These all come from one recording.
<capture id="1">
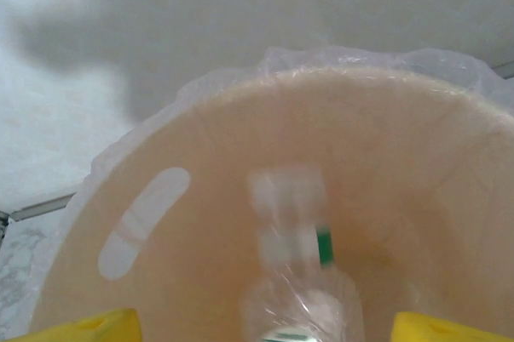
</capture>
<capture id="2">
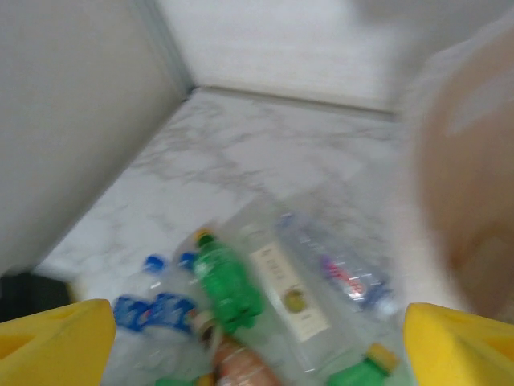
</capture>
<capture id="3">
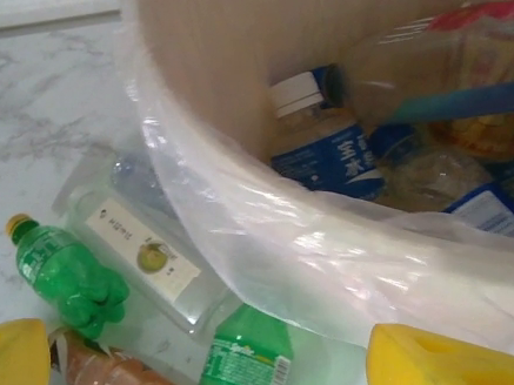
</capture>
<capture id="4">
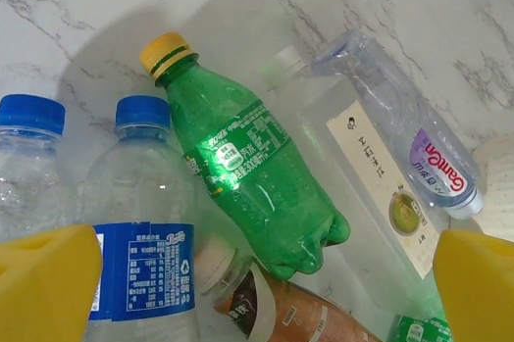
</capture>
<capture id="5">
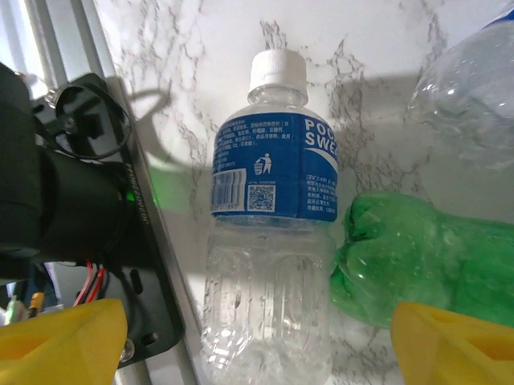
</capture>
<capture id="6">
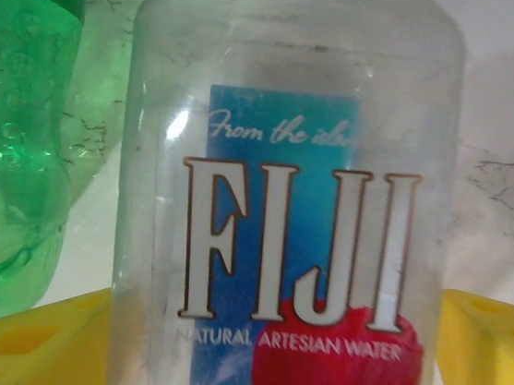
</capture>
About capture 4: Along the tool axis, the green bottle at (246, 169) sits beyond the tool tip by 4.0 inches.
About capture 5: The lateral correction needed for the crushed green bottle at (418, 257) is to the right.
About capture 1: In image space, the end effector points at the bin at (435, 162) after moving up.
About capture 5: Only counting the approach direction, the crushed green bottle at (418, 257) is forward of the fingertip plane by 1.4 inches.
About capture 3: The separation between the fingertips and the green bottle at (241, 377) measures 9.8 inches.
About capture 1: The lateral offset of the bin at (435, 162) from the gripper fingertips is 3.8 inches to the right.
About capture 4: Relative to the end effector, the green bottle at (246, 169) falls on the left.
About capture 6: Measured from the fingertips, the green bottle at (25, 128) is 2.8 inches away.
